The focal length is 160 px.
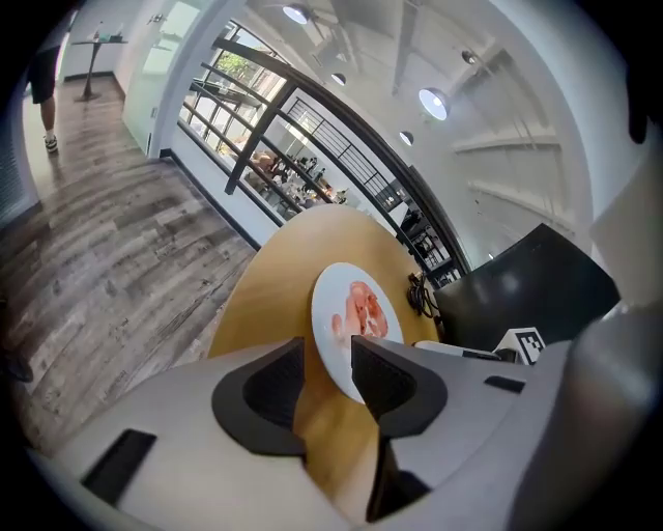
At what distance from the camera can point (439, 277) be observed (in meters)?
0.789

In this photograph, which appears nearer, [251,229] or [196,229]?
[196,229]

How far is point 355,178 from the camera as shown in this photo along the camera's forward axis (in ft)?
2.311

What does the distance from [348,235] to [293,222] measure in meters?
0.111

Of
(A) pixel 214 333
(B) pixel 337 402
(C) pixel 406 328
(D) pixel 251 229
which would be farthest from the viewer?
(D) pixel 251 229

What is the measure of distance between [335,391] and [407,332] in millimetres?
199

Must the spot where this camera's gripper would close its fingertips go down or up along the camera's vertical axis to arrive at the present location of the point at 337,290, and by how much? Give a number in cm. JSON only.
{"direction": "up", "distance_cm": 2.5}

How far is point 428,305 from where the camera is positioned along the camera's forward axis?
401 millimetres

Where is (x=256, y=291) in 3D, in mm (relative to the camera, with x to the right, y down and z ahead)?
(-50, 21, 102)

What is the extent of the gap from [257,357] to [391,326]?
0.587 feet

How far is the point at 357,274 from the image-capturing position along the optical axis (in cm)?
19.9

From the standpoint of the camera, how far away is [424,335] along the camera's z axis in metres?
0.294

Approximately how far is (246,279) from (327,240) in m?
0.125

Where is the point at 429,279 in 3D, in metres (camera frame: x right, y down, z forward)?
(0.577, 0.101, 0.807)

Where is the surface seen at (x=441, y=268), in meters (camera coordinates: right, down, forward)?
(0.627, 0.035, 0.760)

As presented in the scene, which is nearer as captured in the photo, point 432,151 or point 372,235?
point 372,235

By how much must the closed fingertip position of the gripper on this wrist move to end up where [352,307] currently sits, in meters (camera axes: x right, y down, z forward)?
(0.017, -0.007, 0.047)

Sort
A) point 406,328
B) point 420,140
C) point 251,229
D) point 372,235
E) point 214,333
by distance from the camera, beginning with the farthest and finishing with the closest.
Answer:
1. point 420,140
2. point 251,229
3. point 372,235
4. point 406,328
5. point 214,333

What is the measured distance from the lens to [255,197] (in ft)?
3.025

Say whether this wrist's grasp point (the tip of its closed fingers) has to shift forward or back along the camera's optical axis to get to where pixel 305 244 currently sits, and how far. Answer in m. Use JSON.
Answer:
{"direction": "forward", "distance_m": 0.057}

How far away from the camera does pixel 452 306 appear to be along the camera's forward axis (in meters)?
0.383

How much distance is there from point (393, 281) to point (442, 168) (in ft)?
18.283

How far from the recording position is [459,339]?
0.307 metres

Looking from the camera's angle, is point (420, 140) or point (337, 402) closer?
point (337, 402)

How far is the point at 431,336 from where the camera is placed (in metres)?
0.323

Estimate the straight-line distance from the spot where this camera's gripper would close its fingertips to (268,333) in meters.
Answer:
0.050

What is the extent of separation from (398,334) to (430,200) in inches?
27.51
